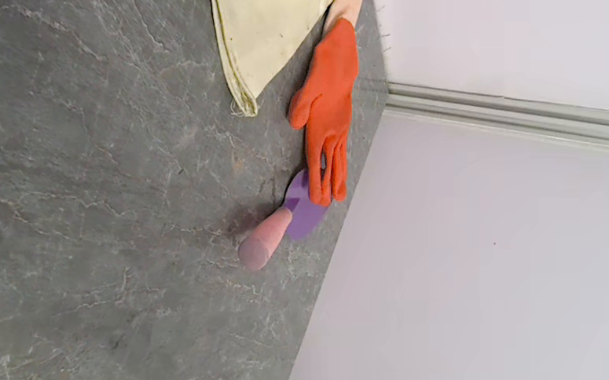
measured depth of the spot at (294, 177): 532 millimeters
nearer to lens (the spot at (417, 315) / the spot at (23, 352)): The spot at (23, 352)
less depth (the spot at (557, 257) vs the spot at (129, 250)): The spot at (129, 250)
